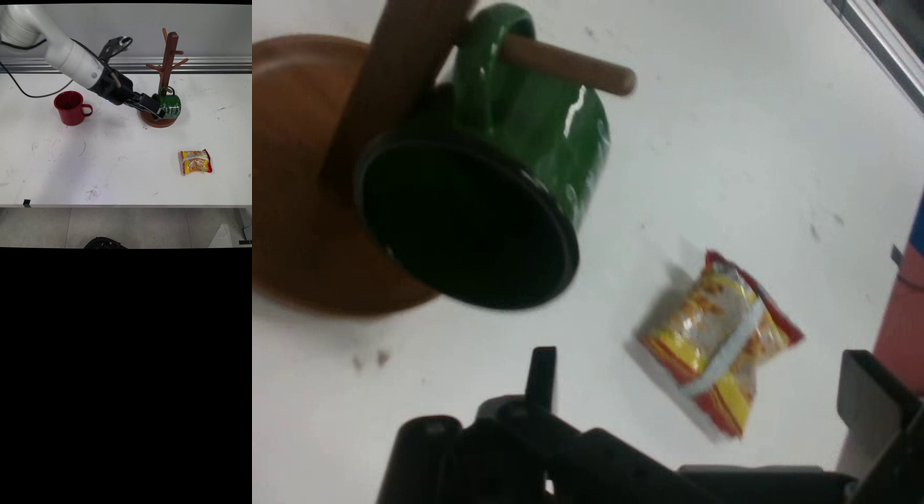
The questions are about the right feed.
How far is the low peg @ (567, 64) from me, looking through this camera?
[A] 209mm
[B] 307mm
A
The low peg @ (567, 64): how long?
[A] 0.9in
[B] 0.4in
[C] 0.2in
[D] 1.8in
D
